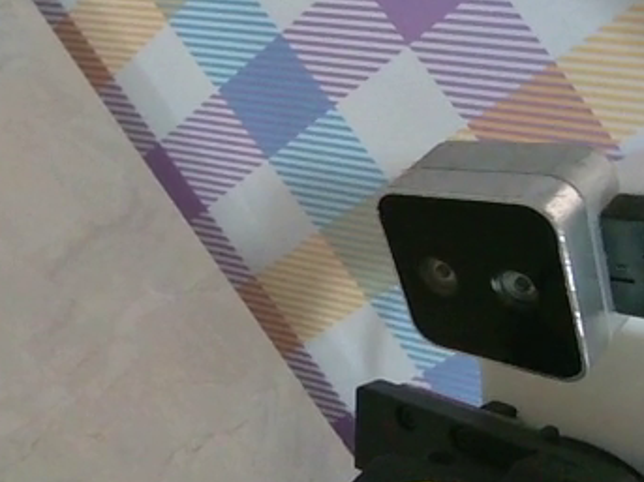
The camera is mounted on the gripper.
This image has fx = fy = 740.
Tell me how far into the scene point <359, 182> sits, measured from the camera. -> approximately 727 mm
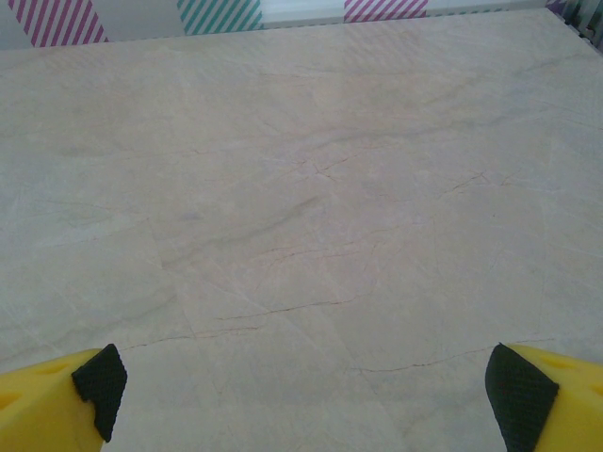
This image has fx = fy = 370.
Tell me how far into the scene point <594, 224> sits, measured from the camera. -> approximately 196 mm
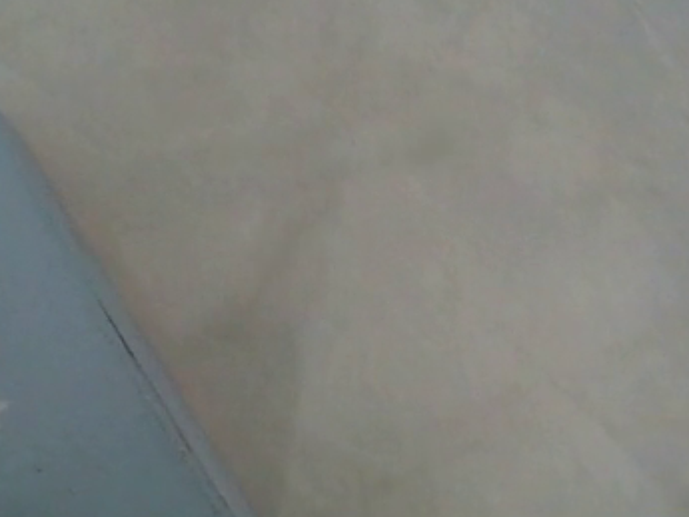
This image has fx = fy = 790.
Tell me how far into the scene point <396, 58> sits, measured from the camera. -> approximately 186 mm
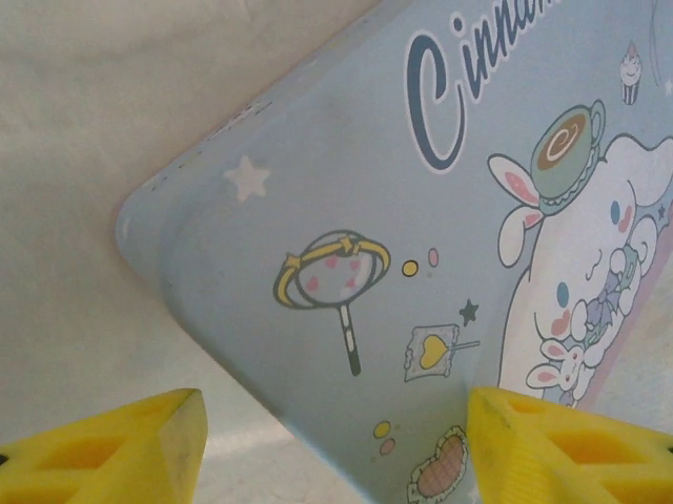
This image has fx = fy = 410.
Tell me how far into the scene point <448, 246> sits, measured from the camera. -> approximately 80 mm
